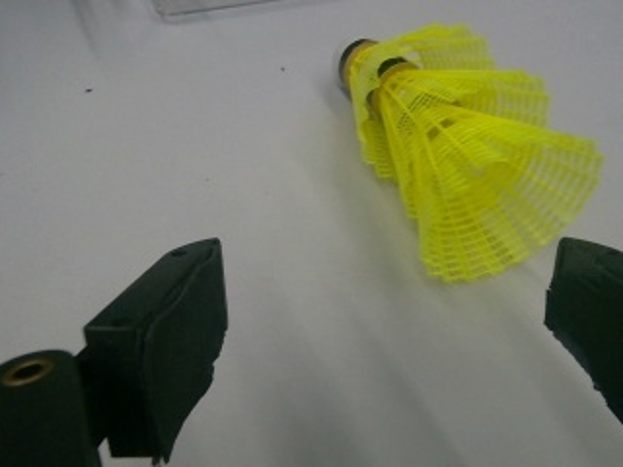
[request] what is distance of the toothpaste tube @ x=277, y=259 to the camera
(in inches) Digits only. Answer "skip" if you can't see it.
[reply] skip
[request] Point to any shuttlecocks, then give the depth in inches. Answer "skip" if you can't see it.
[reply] x=474, y=146, 5 in
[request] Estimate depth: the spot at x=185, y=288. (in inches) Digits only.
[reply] 3
